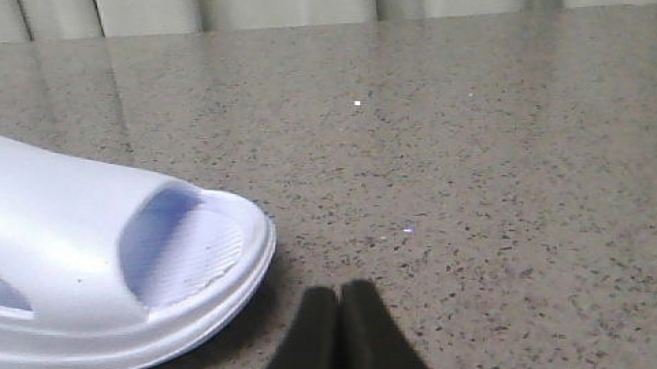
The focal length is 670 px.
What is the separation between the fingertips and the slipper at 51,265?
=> 142mm
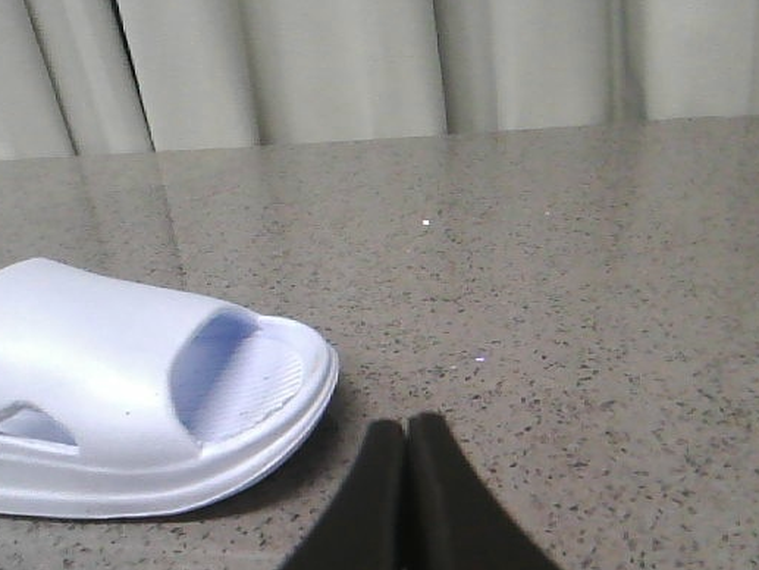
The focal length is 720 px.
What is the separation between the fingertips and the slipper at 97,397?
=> 142mm
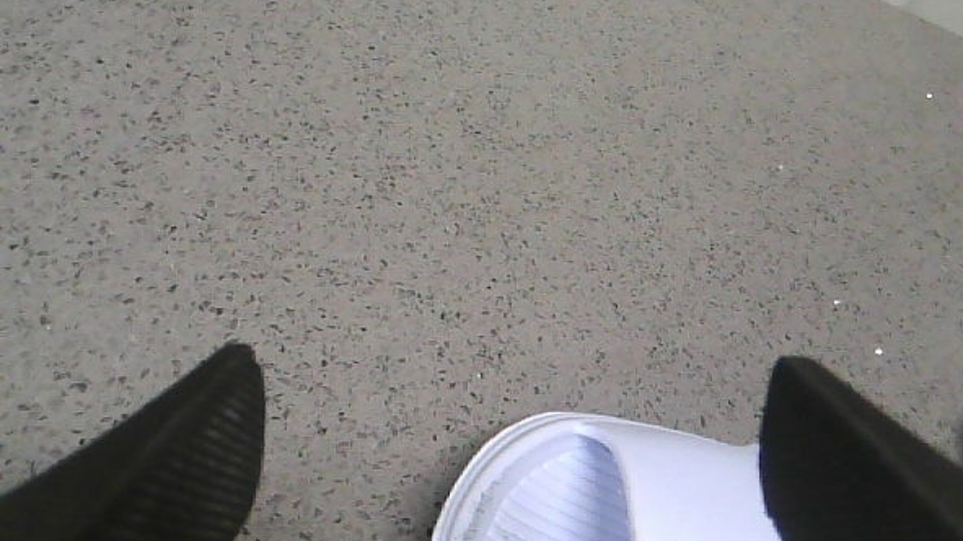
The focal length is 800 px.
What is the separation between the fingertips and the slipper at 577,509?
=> 145mm
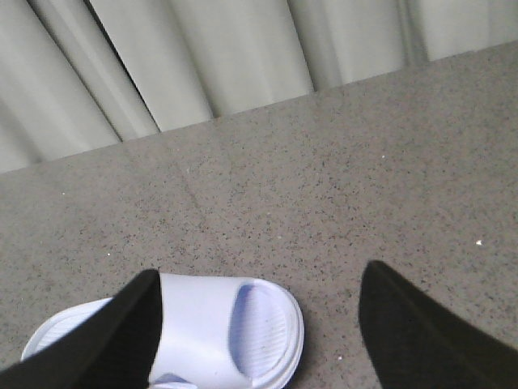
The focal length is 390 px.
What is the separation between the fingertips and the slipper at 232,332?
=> 182mm
